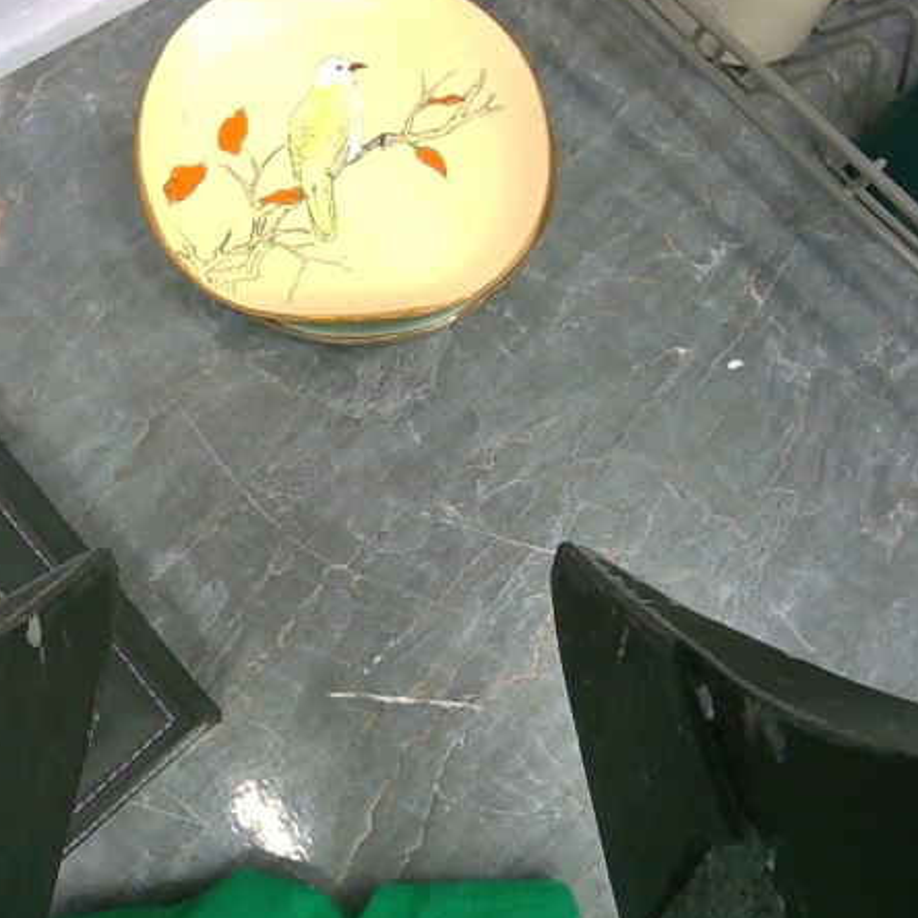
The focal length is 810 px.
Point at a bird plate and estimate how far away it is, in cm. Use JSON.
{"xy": [346, 149], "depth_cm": 40.5}
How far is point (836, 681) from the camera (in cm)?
8.7
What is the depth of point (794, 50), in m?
0.444
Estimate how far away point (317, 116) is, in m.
0.408
